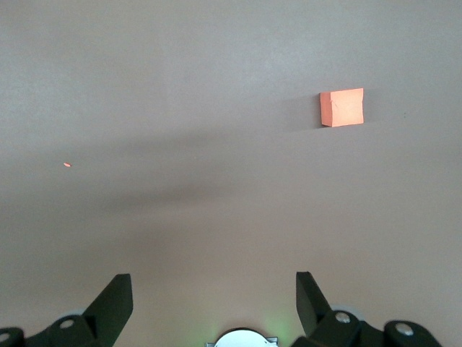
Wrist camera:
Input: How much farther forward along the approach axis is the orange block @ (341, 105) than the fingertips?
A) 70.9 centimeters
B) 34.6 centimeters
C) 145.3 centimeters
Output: B
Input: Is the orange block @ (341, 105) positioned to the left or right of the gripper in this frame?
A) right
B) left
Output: A
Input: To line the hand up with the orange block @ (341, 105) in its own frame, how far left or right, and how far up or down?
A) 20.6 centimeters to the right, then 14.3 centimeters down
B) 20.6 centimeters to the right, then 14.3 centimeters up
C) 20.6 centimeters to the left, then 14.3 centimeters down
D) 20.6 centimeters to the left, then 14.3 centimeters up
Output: B
